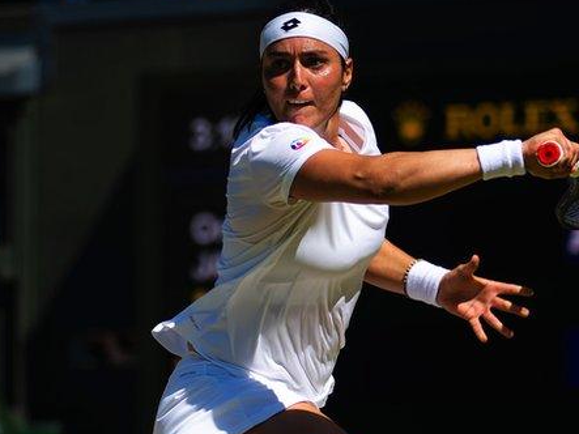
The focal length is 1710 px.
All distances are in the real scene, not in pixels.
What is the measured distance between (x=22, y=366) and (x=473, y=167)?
752cm

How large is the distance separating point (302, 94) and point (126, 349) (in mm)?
6368

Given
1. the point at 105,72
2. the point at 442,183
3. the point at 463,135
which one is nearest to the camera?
the point at 442,183

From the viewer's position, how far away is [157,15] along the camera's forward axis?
33.6 ft

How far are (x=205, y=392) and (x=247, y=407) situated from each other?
0.13 m

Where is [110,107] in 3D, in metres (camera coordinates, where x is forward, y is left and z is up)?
(10.75, 1.12, 0.69)

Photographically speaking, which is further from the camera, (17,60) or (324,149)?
(17,60)

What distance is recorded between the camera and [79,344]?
424 inches

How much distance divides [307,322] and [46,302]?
6737mm

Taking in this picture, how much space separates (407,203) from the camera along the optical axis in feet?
13.1

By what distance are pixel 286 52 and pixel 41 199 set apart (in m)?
6.90

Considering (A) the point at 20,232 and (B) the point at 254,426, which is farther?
(A) the point at 20,232

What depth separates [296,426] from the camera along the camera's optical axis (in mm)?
4173

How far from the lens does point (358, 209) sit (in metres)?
4.40

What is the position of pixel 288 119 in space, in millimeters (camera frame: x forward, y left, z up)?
(4359, 3, 248)

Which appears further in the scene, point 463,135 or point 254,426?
point 463,135

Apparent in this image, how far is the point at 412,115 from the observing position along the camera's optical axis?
8786 mm

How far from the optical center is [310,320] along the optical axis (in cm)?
440

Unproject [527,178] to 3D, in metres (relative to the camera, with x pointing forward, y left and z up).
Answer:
(8.62, -1.20, 0.19)

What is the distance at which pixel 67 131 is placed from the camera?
10964mm

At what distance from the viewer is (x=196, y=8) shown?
10111 millimetres

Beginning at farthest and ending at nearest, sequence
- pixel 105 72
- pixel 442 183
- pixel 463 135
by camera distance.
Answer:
pixel 105 72
pixel 463 135
pixel 442 183

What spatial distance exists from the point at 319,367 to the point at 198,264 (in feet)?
15.7
